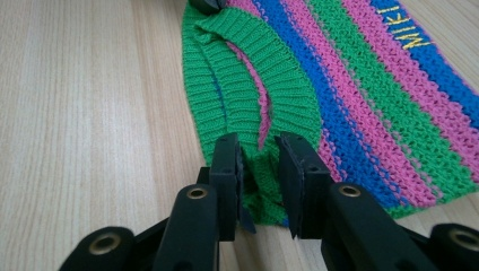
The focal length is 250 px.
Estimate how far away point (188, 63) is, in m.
0.144
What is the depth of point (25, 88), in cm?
13.1
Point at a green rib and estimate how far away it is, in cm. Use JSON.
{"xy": [440, 160], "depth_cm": 8.8}
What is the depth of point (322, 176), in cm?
6.8
